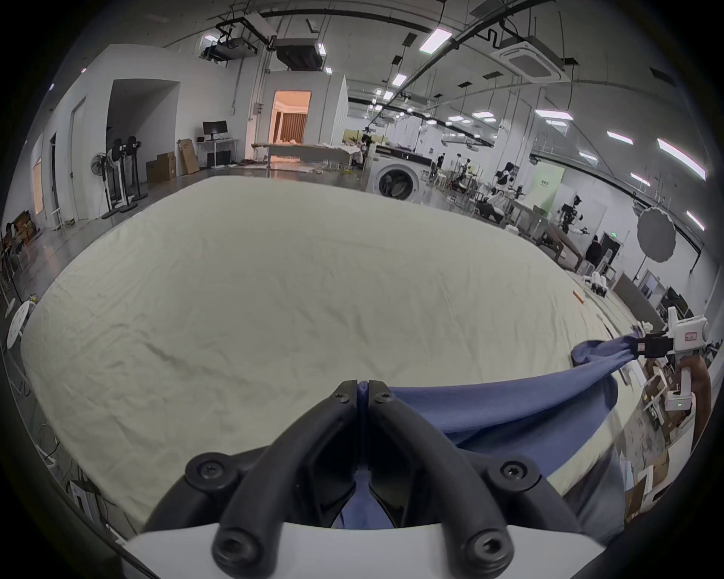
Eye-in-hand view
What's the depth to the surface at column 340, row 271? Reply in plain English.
Roughly 38.7 cm.
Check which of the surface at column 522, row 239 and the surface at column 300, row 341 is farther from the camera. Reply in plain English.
I think the surface at column 522, row 239.
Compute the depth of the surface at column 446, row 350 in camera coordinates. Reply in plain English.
About 29.0 cm from the camera.
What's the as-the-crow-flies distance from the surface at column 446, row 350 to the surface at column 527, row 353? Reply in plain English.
Around 19.3 cm, point to point.
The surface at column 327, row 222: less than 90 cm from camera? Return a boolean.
True
